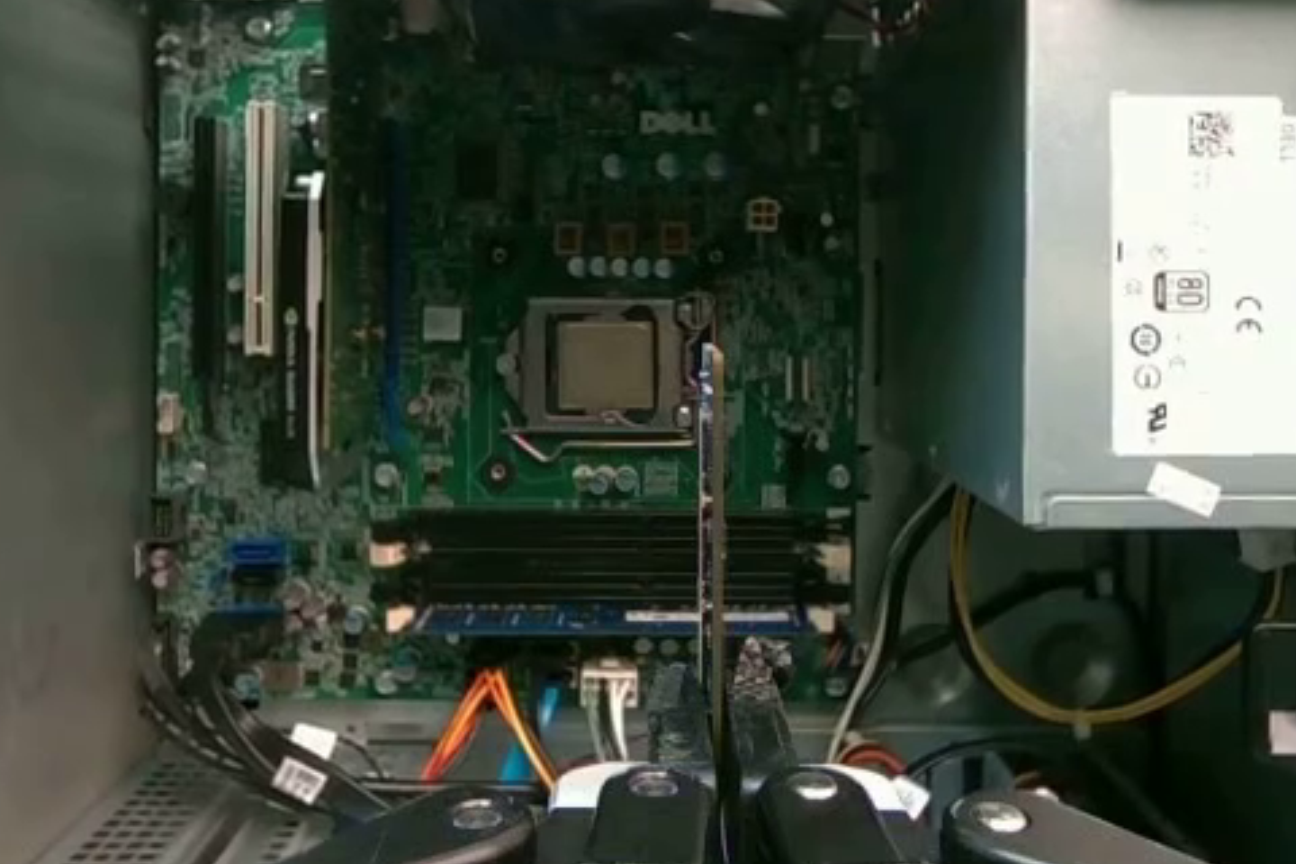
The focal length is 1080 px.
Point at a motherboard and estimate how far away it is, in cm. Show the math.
Position in the image: (460, 263)
Edges: (160, 342), (859, 350)
Apparent size = sqrt((859 - 160)**2 + (350 - 342)**2) = 699 px
Real size ~ 24.2 cm
Depth = focal length * real size / apparent size = 1080 * 24.2 / 699 = 37.4 cm
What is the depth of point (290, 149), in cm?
36.2
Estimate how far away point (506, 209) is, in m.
0.371
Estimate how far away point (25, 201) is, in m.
0.301
